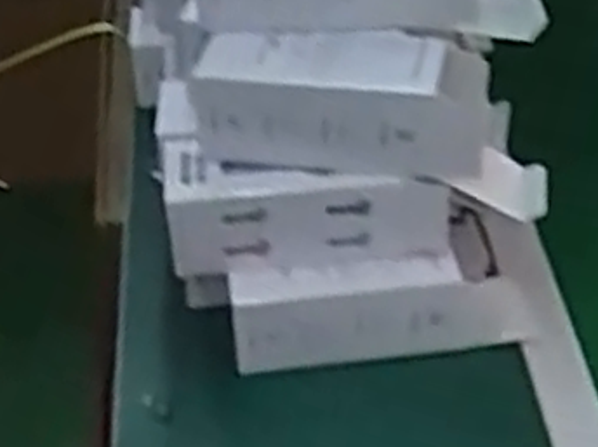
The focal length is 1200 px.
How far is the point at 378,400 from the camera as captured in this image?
87.4 centimetres

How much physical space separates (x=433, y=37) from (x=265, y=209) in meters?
0.164

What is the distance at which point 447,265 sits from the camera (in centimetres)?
85.2

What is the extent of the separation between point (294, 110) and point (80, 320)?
1248 mm

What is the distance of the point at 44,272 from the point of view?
1.990 metres

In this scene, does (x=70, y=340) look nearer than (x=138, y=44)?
No

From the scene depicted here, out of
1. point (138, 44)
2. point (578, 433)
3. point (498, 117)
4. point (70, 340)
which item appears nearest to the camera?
point (578, 433)

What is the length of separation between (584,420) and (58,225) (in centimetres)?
130.6

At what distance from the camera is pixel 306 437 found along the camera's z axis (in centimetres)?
86.3

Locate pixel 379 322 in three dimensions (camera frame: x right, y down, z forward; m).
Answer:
(0.058, 0.071, 0.859)

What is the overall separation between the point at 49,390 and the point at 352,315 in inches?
47.89

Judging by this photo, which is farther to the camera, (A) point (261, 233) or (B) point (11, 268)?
(B) point (11, 268)

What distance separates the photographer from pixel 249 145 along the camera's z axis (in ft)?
2.732

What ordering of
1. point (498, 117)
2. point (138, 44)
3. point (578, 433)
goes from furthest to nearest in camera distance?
point (138, 44)
point (498, 117)
point (578, 433)

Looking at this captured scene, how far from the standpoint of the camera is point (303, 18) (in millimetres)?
824

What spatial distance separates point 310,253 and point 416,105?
137 millimetres

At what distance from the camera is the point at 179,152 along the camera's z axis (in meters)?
0.847

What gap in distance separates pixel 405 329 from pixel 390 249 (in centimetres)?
6.1

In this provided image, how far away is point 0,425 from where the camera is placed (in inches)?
76.81

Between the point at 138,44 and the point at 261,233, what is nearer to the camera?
the point at 261,233

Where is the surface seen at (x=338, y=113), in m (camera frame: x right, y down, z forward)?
(0.026, -0.074, 0.811)

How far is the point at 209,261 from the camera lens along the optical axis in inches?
33.50

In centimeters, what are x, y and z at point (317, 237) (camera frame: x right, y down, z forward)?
(1.3, 1.0, 83.8)
